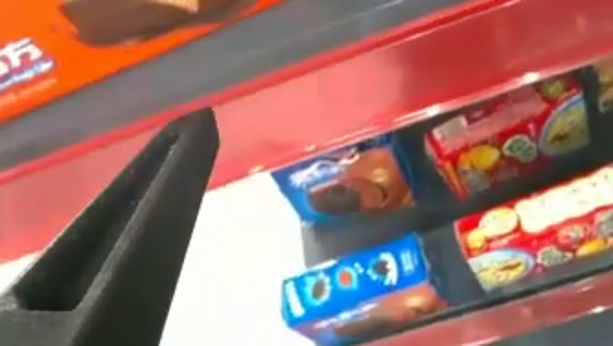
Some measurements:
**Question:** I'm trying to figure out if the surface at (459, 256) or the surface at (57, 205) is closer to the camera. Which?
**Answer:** surface at (57, 205)

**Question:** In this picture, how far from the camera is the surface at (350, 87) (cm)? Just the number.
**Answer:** 23.7

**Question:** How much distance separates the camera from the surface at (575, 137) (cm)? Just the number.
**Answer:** 56.6

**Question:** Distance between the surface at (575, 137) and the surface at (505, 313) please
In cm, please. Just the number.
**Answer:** 18.7

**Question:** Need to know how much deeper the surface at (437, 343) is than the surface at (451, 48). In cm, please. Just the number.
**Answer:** 36.4

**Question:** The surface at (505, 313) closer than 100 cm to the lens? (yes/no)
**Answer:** yes

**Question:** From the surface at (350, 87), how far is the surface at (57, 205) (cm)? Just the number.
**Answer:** 13.7

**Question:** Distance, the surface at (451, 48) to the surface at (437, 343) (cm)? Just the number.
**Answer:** 43.0

